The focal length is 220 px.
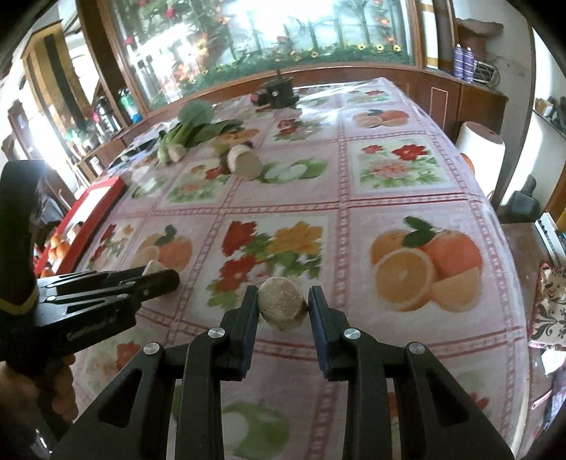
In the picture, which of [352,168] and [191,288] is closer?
[191,288]

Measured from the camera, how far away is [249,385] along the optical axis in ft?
0.367

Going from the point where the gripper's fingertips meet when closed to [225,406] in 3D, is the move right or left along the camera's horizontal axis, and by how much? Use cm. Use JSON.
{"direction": "left", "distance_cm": 3.7}

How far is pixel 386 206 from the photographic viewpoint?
0.547 ft

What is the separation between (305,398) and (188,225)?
0.195 meters

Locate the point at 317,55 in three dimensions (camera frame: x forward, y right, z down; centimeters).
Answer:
(86.8, 19.4, -98.4)

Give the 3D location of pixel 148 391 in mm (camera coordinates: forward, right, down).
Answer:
(43, -39, 46)

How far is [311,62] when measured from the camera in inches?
35.43

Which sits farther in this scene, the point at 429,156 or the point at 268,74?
the point at 268,74

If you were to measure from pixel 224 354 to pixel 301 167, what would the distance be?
21.5cm

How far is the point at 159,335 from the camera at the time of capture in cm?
14.5

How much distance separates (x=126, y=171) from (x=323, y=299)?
1.768 feet

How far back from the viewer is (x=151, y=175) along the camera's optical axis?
1.102 ft

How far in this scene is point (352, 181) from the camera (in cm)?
20.0

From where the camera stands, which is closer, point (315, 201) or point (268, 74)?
point (315, 201)

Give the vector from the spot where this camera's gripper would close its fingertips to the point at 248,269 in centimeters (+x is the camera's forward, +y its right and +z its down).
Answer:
(4.0, -2.7, -1.0)

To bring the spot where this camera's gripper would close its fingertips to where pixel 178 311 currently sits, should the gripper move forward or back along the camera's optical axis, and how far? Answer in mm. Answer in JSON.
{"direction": "forward", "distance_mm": 28}

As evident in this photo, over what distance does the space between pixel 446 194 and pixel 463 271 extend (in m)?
0.078

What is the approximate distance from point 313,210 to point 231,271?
89 mm

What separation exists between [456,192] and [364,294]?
13.1 centimetres

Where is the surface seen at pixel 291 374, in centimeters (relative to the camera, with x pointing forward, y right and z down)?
(11.1, 0.6, 8.3)

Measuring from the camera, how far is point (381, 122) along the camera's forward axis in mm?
256

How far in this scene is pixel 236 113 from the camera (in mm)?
448

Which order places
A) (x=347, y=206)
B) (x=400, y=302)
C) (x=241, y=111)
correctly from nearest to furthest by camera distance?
1. (x=400, y=302)
2. (x=347, y=206)
3. (x=241, y=111)

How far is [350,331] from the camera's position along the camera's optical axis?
7.6 centimetres

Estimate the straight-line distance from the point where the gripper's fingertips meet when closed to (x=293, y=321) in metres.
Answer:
0.025

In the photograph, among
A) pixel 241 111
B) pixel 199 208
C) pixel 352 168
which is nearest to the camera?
pixel 352 168
